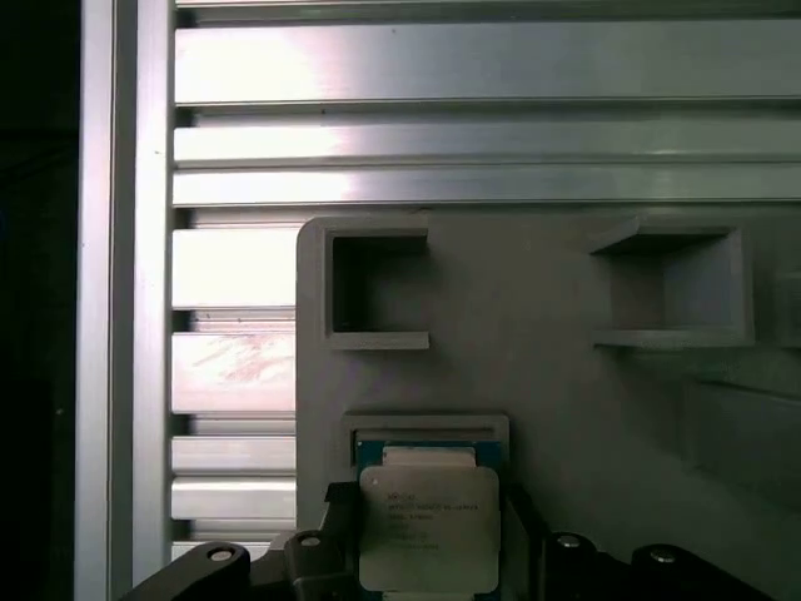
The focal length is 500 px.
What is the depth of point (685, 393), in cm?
17.9
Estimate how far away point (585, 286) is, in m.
0.18
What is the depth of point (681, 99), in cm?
19.0
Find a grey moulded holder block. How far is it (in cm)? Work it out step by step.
Pixel: (680, 274)
Edges: (608, 285), (751, 280)
Size in pixels = √((751 − 608)² + (285 − 280)²) = 143 px
Actual size ≈ 4.7 cm
Distance from the camera = focal length × actual size / size in pixels = 500 × 4.7 / 143 = 16.4 cm
